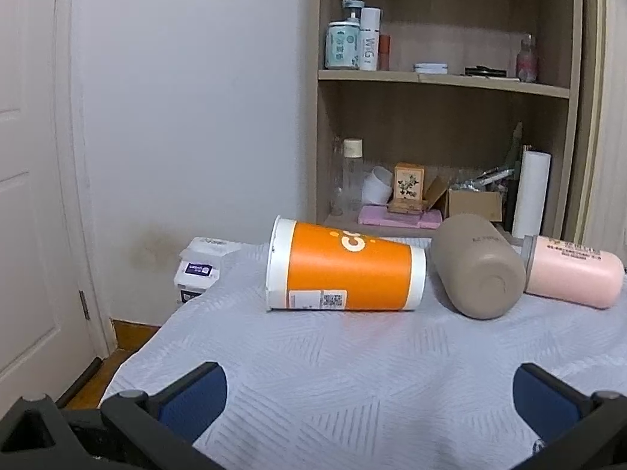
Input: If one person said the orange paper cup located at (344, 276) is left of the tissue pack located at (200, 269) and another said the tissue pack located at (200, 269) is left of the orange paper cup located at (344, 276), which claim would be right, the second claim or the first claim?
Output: the second claim
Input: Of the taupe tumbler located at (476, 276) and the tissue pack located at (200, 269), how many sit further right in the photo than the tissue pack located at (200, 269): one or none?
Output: one
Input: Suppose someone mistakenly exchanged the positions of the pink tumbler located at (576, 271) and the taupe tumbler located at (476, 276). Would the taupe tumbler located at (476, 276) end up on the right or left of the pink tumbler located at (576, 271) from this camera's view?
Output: right
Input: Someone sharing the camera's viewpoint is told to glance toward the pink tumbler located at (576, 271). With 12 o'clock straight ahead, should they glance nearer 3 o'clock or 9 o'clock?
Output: 3 o'clock
